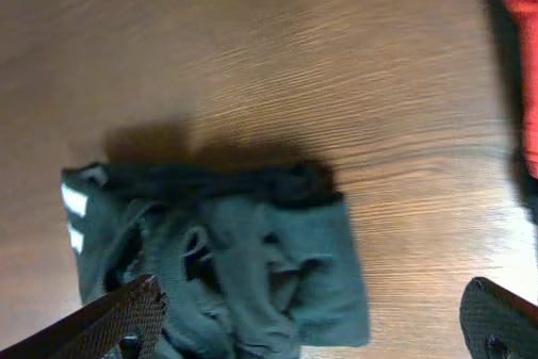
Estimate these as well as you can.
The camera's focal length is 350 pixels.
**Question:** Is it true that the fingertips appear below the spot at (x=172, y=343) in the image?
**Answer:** no

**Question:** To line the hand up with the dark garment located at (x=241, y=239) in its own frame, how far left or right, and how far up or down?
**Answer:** left: 44 millimetres, down: 57 millimetres

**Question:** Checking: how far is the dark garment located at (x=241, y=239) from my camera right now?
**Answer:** ~212 millimetres

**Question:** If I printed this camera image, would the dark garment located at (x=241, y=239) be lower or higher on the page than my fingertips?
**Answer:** higher

